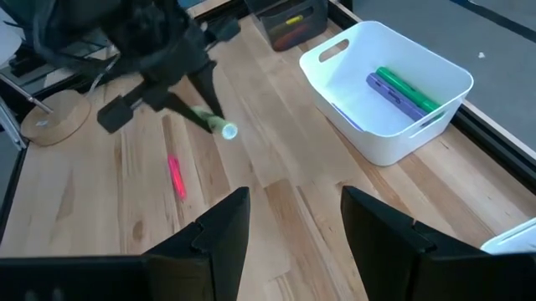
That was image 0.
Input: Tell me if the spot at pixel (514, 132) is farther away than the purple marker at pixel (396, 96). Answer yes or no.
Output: yes
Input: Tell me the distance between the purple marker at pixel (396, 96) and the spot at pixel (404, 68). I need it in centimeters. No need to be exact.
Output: 4
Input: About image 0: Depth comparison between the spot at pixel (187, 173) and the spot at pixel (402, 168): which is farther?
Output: spot at pixel (187, 173)
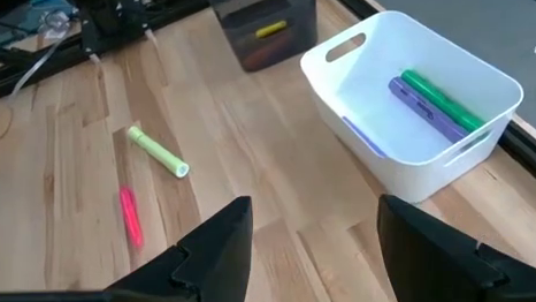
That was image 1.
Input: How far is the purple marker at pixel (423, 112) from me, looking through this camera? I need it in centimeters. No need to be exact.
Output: 41
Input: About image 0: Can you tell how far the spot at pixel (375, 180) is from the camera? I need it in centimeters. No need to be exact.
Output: 35
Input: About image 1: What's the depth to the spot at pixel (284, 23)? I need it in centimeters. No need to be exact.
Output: 51
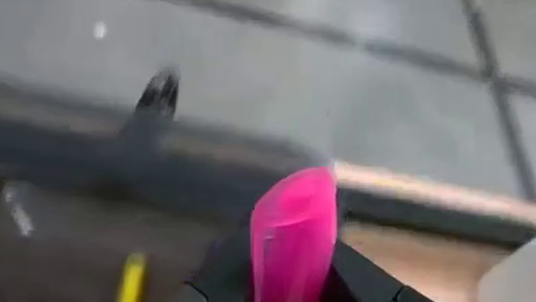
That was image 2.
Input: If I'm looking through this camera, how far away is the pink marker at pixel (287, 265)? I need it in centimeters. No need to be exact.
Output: 8
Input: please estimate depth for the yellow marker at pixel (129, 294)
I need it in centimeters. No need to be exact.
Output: 22
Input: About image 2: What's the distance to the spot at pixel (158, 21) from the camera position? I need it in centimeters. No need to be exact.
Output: 143
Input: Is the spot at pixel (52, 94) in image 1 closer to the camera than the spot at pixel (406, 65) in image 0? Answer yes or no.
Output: no
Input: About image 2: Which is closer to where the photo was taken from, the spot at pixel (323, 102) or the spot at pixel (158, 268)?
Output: spot at pixel (158, 268)
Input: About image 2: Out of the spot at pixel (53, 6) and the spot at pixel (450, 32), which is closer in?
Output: spot at pixel (53, 6)
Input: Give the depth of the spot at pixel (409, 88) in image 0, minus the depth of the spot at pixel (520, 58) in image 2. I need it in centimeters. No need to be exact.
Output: -151
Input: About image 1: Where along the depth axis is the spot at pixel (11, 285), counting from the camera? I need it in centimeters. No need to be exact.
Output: 43
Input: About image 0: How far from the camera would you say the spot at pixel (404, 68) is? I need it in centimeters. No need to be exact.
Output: 40
